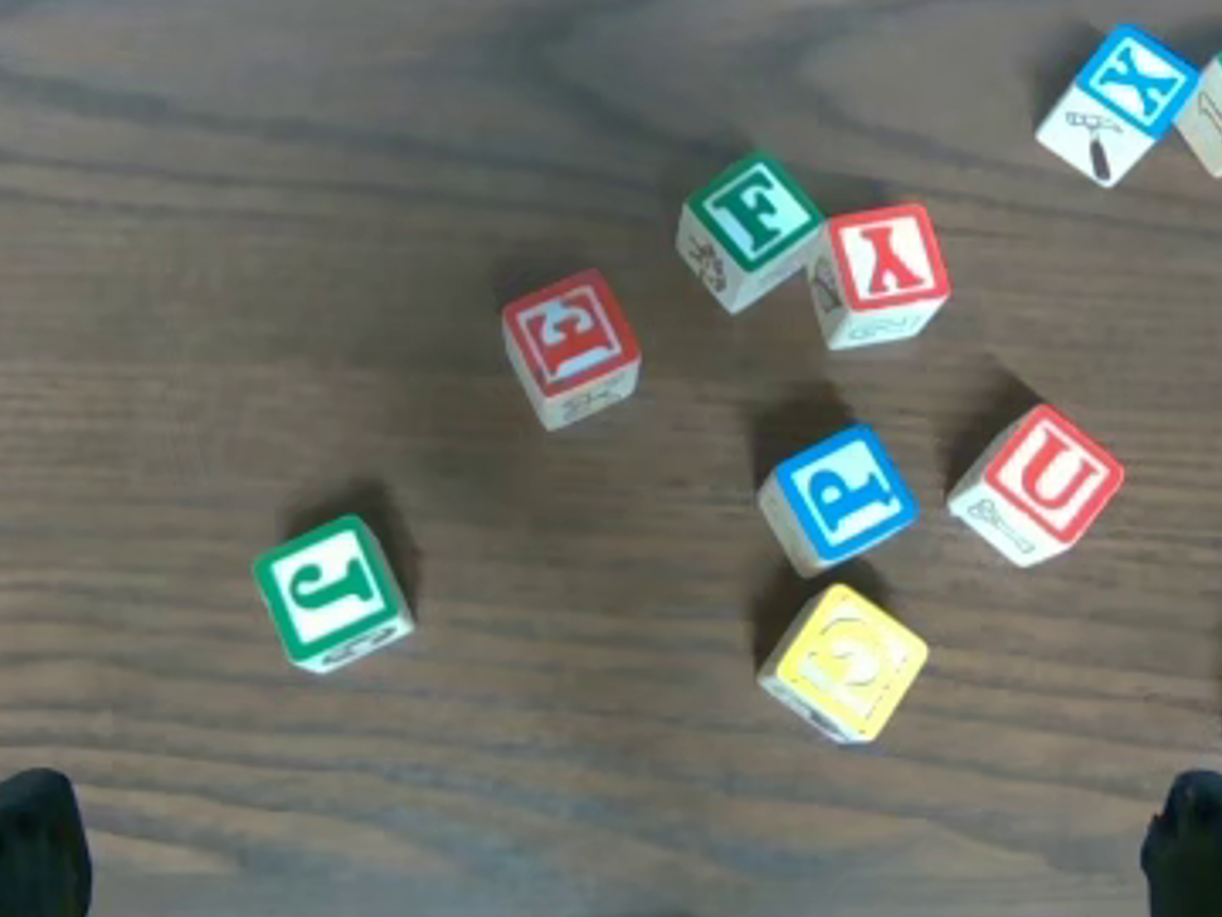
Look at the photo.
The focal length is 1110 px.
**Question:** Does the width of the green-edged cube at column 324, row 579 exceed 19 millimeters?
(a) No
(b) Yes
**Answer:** (b)

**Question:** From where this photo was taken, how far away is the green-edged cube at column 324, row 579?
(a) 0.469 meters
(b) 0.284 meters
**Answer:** (b)

